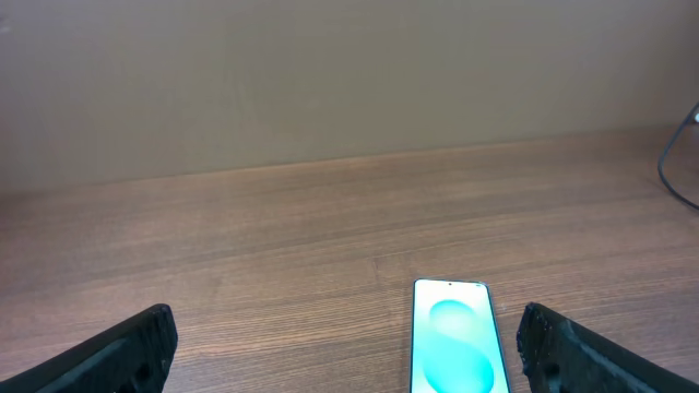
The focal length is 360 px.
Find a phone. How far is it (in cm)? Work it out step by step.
Pixel: (457, 365)
Edges: (412, 336), (498, 336)
Apparent size = 498 - 412 = 86 px
Physical size ≈ 6.9 cm
Depth = focal length * physical size / apparent size = 360 * 6.9 / 86 = 28.9 cm
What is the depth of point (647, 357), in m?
0.271
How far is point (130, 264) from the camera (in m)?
0.403
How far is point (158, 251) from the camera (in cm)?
42.1
